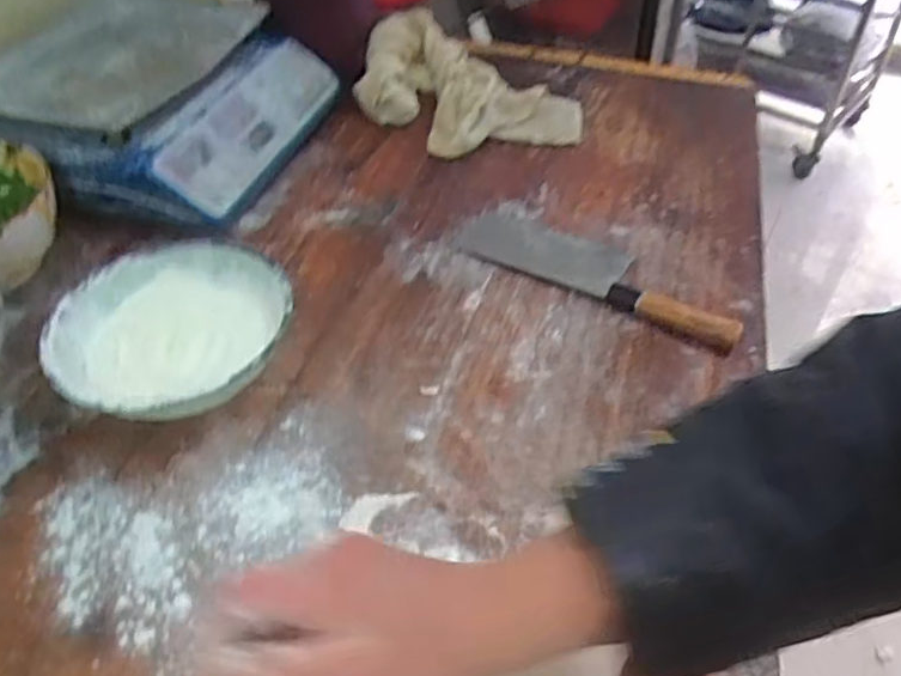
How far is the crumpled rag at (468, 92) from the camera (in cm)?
88.0
